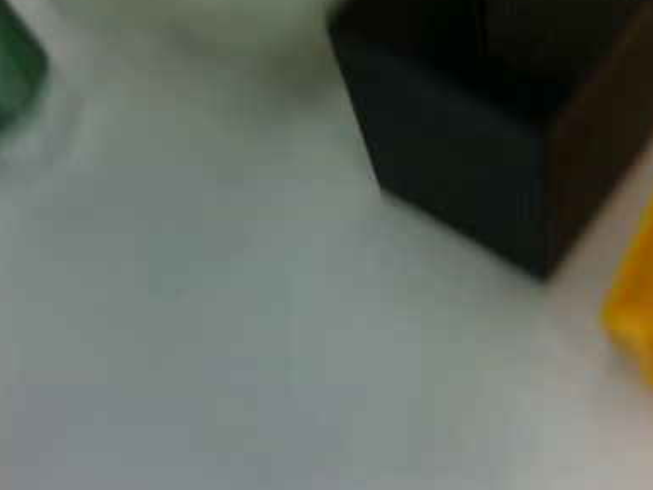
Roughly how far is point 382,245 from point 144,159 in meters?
0.103

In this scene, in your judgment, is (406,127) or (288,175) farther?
(288,175)

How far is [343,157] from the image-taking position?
38.5 centimetres

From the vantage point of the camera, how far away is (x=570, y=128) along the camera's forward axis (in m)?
0.280

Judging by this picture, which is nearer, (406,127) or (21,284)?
(406,127)

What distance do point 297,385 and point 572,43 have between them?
146mm

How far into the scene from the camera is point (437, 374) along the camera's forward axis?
1.129 ft

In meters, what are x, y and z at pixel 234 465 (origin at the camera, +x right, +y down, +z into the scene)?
(-0.031, 0.074, 0.345)

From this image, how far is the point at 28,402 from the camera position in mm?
368

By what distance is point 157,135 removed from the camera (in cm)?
40.6

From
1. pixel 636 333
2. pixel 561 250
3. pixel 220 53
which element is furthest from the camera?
pixel 220 53

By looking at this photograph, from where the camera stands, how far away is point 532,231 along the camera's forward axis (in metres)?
0.318

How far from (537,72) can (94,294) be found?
0.587ft

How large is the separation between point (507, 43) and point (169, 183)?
13.6 centimetres

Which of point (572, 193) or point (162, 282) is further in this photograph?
point (162, 282)

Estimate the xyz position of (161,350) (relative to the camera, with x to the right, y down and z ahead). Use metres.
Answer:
(-0.059, 0.038, 0.367)

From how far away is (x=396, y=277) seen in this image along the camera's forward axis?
36.1 cm

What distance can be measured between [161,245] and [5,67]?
3.26 inches

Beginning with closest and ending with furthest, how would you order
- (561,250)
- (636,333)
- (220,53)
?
1. (636,333)
2. (561,250)
3. (220,53)

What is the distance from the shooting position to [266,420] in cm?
34.9

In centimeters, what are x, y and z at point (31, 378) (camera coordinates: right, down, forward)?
(-10.6, 4.8, 37.2)

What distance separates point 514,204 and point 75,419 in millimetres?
170

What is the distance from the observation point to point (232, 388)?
356 millimetres
